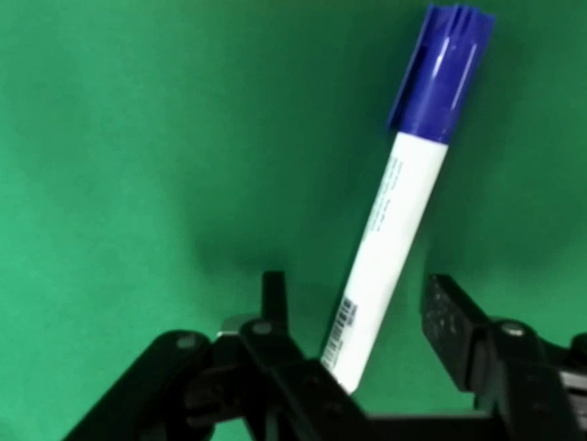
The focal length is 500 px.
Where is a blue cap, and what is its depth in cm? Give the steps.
Location: (458, 28)
Endpoints: (411, 60), (468, 81)
Size in pixels = √((468 − 411)² + (81 − 60)²) = 61 px
Physical size ≈ 1.8 cm
Depth = focal length × physical size ÷ size in pixels = 500 × 1.8 ÷ 61 = 14.8 cm
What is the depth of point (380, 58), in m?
0.154
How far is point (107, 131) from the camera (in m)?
0.155
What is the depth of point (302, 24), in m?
0.149
